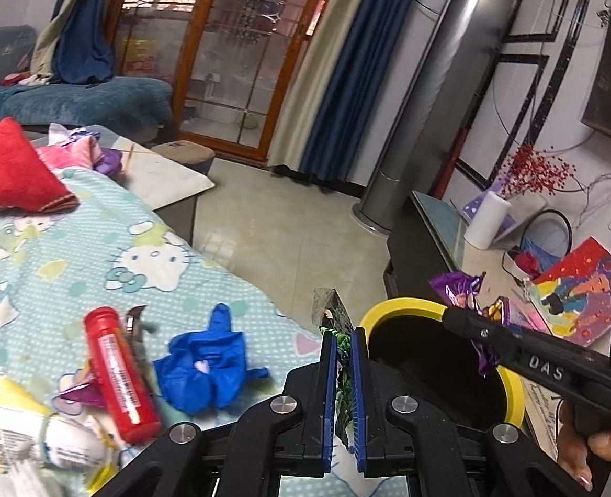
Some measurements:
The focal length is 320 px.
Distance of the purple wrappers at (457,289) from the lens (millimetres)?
Its depth is about 212 millimetres.
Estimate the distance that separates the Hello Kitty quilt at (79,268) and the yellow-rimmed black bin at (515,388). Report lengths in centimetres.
Close to 58.0 centimetres.
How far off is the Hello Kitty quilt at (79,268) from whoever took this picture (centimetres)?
About 27.5 centimetres from the camera.
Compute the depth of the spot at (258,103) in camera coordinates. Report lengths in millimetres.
2192 millimetres from the camera.
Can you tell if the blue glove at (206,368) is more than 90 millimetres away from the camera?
yes
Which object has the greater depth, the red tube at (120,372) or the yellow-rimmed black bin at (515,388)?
My answer is the yellow-rimmed black bin.
